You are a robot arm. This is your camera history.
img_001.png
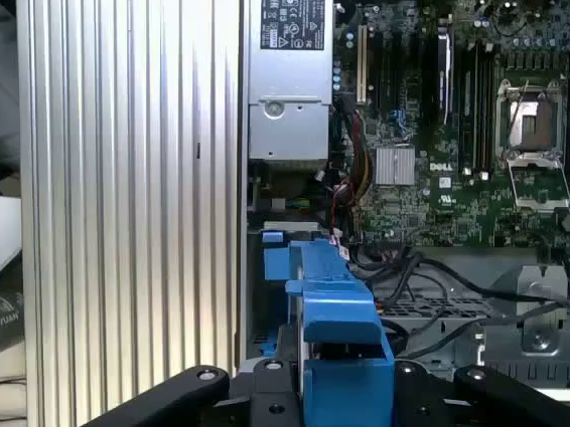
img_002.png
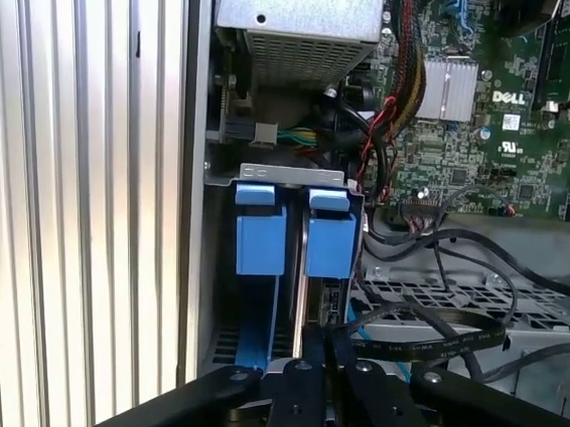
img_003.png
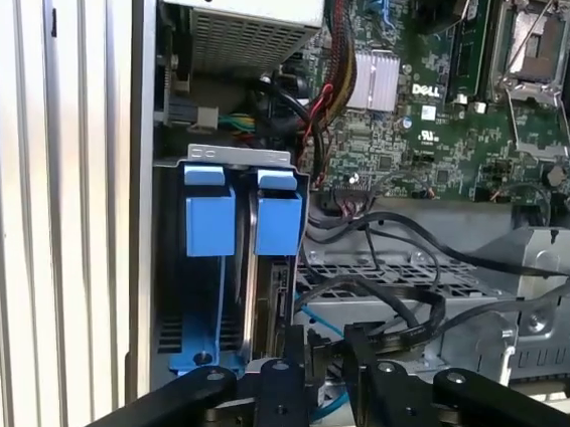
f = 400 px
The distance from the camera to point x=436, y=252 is 370 mm.
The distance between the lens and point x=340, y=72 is 249 mm.
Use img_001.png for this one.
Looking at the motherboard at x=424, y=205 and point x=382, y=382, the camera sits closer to point x=382, y=382.
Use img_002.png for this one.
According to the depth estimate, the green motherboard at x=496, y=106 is 305 mm from the camera.
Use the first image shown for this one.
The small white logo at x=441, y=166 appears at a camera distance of 457 mm.
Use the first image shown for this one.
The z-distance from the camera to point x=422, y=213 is 460 mm.
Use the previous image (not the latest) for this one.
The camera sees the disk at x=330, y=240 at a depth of 174 mm.
